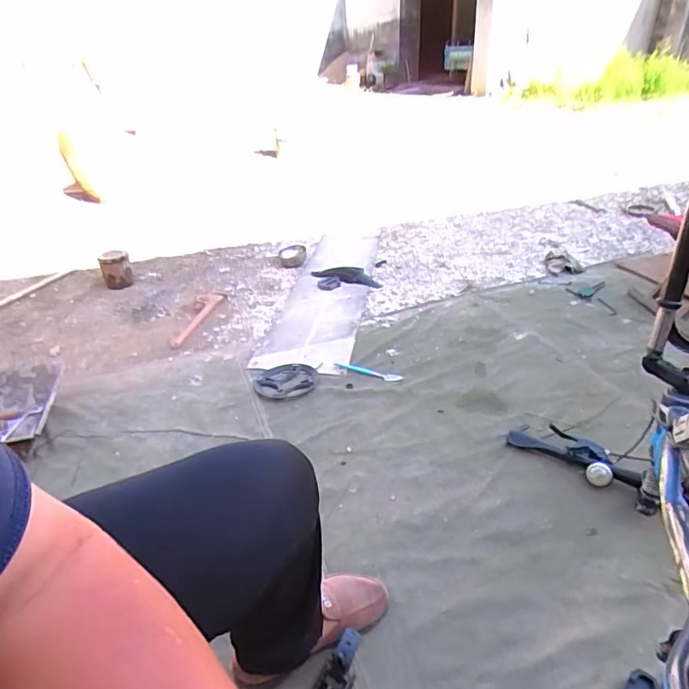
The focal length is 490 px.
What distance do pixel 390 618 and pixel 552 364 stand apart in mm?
818

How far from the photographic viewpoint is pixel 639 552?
33.68 inches

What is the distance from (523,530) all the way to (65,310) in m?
1.780

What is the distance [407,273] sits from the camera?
6.091ft

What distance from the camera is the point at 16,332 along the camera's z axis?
1781mm

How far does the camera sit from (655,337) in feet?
2.710

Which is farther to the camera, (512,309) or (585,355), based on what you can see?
(512,309)

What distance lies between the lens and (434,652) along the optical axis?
29.19 inches

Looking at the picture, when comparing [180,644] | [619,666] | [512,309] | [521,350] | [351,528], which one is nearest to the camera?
[180,644]

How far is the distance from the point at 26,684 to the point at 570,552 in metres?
0.880

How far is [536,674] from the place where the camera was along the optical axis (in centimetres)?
72.4

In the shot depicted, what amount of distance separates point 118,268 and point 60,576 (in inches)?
80.45

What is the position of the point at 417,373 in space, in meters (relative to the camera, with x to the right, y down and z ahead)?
(0.201, 0.079, 1.348)

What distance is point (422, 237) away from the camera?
85.91 inches

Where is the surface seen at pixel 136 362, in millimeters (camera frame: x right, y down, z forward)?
(-659, 58, 1555)

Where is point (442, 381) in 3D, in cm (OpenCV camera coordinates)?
(26.3, 9.9, 130.7)

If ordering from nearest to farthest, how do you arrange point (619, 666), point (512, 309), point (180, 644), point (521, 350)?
point (180, 644) < point (619, 666) < point (521, 350) < point (512, 309)

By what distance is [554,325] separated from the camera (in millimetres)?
1475

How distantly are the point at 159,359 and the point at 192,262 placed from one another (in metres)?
0.853

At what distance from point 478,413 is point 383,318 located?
52.2 cm

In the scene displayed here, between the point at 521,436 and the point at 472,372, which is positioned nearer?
the point at 521,436

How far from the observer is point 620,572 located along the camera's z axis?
0.833 meters

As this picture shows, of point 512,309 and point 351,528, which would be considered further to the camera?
point 512,309
